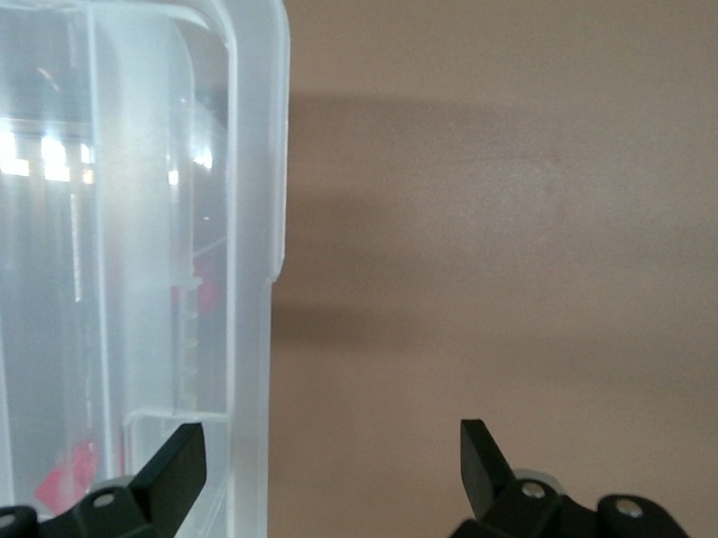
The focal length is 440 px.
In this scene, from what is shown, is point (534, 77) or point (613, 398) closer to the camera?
point (534, 77)

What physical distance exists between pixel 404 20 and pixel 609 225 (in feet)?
0.65

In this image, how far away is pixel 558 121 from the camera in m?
0.29

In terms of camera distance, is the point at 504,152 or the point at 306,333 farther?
the point at 306,333

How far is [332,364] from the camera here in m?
0.33

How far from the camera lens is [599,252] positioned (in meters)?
0.30

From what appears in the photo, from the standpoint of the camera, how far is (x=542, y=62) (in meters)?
0.29

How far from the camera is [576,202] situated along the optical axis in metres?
0.30

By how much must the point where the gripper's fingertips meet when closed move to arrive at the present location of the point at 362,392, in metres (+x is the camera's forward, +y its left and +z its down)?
(0.165, -0.012, 0.033)

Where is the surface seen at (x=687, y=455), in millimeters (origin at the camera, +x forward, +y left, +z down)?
(326, -247, 140)

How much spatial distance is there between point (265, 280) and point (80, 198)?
0.635 ft

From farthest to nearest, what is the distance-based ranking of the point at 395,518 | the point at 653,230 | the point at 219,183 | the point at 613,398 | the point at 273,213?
the point at 395,518, the point at 613,398, the point at 653,230, the point at 219,183, the point at 273,213

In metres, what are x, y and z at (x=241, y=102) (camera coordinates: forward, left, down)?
(0.169, 0.047, -0.066)

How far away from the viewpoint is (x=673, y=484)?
1.083ft

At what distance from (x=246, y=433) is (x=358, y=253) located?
16.0 centimetres

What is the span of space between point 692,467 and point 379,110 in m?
0.35

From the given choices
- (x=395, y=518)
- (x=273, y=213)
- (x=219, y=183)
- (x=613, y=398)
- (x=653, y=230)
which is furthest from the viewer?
(x=395, y=518)

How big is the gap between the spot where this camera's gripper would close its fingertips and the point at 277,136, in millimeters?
115

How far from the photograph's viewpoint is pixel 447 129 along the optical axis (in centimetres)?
29.6

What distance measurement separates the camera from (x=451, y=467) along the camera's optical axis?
0.34 metres

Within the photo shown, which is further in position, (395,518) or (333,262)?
(395,518)

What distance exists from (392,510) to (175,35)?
0.38 meters

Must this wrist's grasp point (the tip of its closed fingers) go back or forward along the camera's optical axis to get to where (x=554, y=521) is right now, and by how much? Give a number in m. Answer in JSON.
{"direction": "back", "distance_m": 0.069}

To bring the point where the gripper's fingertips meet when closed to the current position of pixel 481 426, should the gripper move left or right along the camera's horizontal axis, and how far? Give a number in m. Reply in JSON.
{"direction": "right", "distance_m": 0.050}

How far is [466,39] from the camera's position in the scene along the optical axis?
0.938 ft

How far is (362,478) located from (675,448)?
0.785 ft

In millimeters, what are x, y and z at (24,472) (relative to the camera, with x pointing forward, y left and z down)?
(311, 244, 146)
